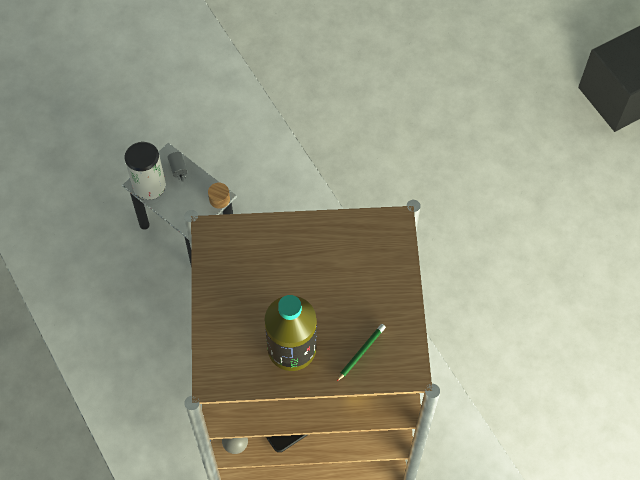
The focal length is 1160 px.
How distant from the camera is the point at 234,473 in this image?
206.5 cm

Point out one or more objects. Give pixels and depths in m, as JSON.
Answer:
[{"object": "can", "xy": [145, 170], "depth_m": 2.211}, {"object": "cylinder", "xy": [218, 195], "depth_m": 2.285}]

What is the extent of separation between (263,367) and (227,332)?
0.245ft

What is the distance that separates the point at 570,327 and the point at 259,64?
129.8 centimetres

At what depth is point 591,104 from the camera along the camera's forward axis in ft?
12.083

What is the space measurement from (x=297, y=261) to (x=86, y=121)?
106.4 centimetres

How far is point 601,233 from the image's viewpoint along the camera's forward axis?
136.80 inches

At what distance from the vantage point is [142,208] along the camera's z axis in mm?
2400

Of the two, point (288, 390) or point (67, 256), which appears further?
point (67, 256)

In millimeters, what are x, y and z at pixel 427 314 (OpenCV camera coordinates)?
(311, 216, 3354)

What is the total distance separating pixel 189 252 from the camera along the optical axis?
235.4 centimetres

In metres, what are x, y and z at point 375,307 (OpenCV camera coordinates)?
(0.080, 0.097, 1.673)

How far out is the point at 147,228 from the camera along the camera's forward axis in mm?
2479

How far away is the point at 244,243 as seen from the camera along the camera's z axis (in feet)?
5.639

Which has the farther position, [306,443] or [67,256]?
[67,256]

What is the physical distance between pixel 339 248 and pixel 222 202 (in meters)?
0.621

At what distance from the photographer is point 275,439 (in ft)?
6.282

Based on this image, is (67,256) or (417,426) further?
(67,256)
